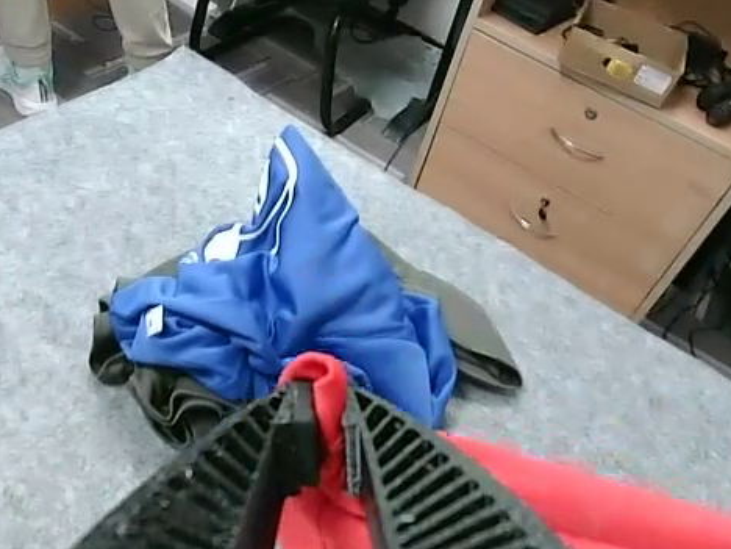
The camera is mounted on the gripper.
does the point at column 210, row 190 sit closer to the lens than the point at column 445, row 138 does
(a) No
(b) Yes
b
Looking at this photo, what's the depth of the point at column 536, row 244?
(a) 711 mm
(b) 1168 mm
b
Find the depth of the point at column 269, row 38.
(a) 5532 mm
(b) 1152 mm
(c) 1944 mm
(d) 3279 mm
c
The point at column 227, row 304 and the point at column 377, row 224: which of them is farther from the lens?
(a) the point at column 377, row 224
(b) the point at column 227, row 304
a
